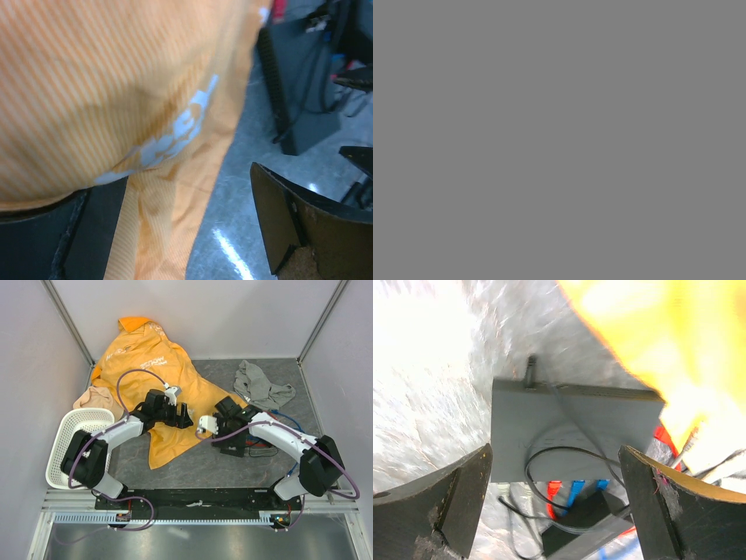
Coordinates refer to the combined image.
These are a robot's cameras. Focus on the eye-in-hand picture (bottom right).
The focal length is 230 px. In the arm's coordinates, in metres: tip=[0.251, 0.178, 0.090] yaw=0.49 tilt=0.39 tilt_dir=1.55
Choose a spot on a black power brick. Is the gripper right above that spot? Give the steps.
Black power brick: at (589, 527)
Going straight down, the gripper lands at: (543, 414)
Offset right in the picture: about 0.045 m
Offset up in the picture: about -0.141 m
Picture right, in the arm's axes = (cos(yaw), sin(yaw)) = (cos(0.49), sin(0.49)) = (0.882, 0.471)
Picture up, in the arm's axes = (-sin(yaw), cos(yaw)) = (-0.471, 0.882)
Move = offset right * picture right + offset up * picture up = 0.045 * (0.882, 0.471) + (-0.141) * (-0.471, 0.882) = (0.106, -0.103) m
Goal = tip + move = (0.251, 0.178) + (0.106, -0.103) = (0.357, 0.075) m
Distance to move = sqrt(0.106^2 + (-0.103)^2) = 0.148 m
Lined up (within 0.02 m)? 0.148 >= 0.02, so no
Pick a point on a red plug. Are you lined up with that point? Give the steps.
Red plug: at (555, 488)
Going straight down, the gripper lands at: (543, 414)
Offset right in the picture: about 0.012 m
Offset up in the picture: about -0.106 m
Picture right, in the arm's axes = (cos(yaw), sin(yaw)) = (cos(0.49), sin(0.49)) = (0.882, 0.471)
Picture up, in the arm's axes = (-sin(yaw), cos(yaw)) = (-0.471, 0.882)
Move = offset right * picture right + offset up * picture up = 0.012 * (0.882, 0.471) + (-0.106) * (-0.471, 0.882) = (0.061, -0.088) m
Goal = tip + move = (0.251, 0.178) + (0.061, -0.088) = (0.312, 0.090) m
Distance to move = sqrt(0.061^2 + (-0.088)^2) = 0.107 m
Lined up (within 0.02 m)? 0.107 >= 0.02, so no
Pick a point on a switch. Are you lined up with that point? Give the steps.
Switch: at (570, 433)
Going straight down, the gripper lands at: (543, 414)
Offset right in the picture: about 0.025 m
Offset up in the picture: about -0.023 m
Picture right, in the arm's axes = (cos(yaw), sin(yaw)) = (cos(0.49), sin(0.49)) = (0.882, 0.471)
Picture up, in the arm's axes = (-sin(yaw), cos(yaw)) = (-0.471, 0.882)
Move = offset right * picture right + offset up * picture up = 0.025 * (0.882, 0.471) + (-0.023) * (-0.471, 0.882) = (0.033, -0.009) m
Goal = tip + move = (0.251, 0.178) + (0.033, -0.009) = (0.284, 0.169) m
Distance to move = sqrt(0.033^2 + (-0.009)^2) = 0.034 m
Lined up (within 0.02 m)? 0.034 >= 0.02, so no
